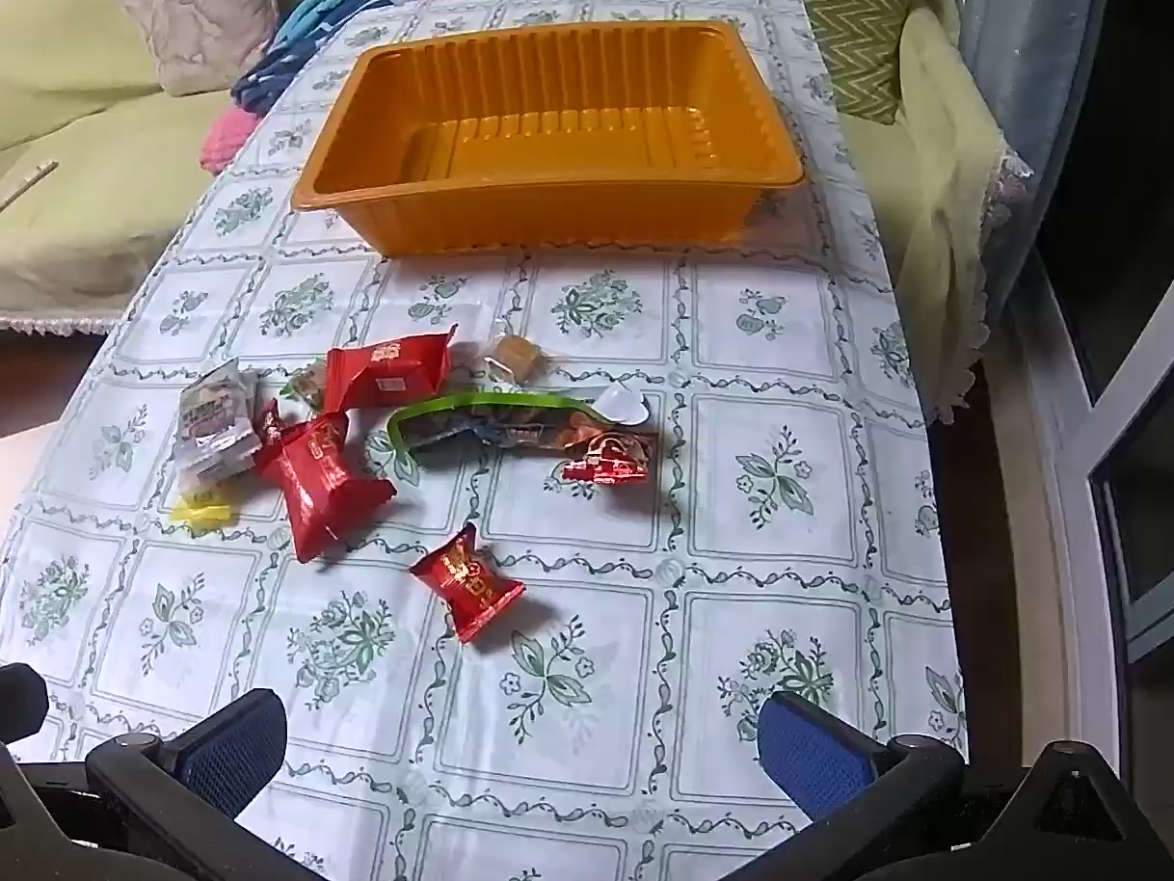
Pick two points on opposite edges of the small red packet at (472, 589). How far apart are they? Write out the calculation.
Actual size ~ 3.7 cm
Edges: (438, 548), (495, 617)
Size in pixels = sqrt((495 - 438)**2 + (617 - 548)**2) = 89 px
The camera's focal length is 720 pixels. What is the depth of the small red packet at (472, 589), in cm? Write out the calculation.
Depth = focal length * actual size / size in pixels = 720 * 3.7 / 89 = 29.9 cm
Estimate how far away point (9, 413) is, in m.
1.567
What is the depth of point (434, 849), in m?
0.246
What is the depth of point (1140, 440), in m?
0.817
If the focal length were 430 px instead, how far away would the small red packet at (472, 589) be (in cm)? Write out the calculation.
Depth = focal length * actual size / size in pixels = 430 * 3.7 / 89 = 17.9 cm
